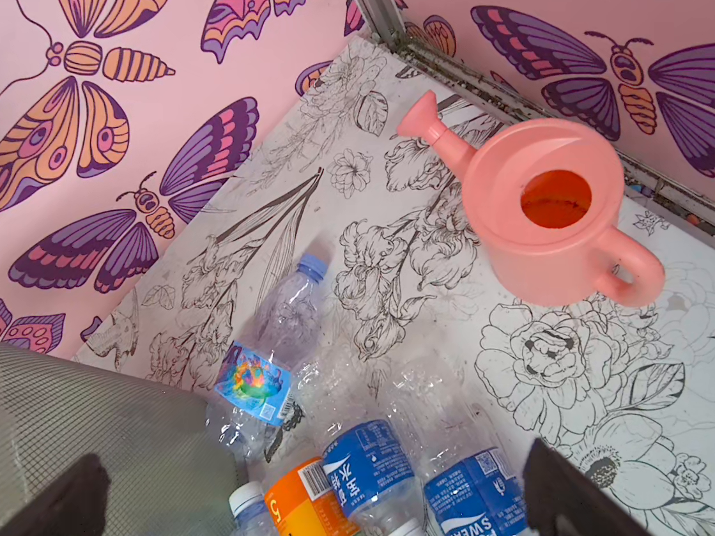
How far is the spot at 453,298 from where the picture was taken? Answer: 41.9 centimetres
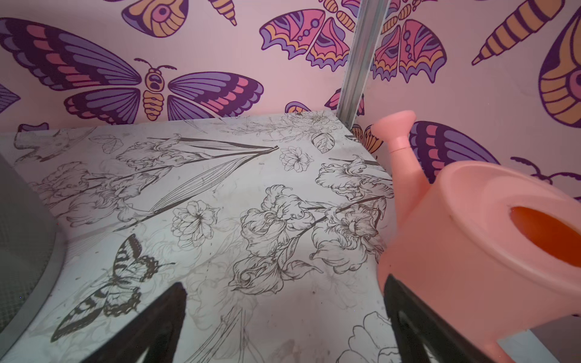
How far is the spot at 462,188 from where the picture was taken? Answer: 13.7 centimetres
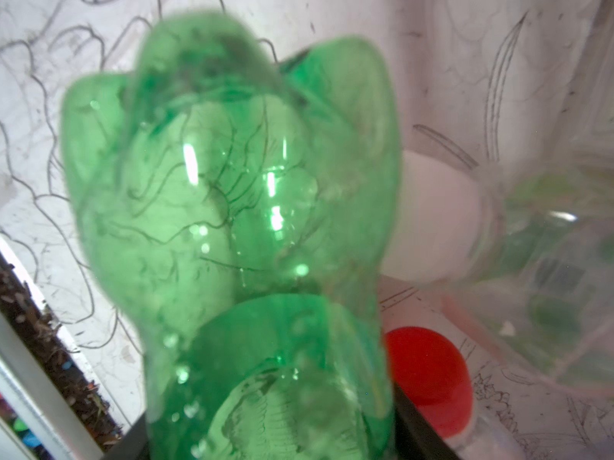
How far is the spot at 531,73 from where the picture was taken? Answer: 10.6 centimetres
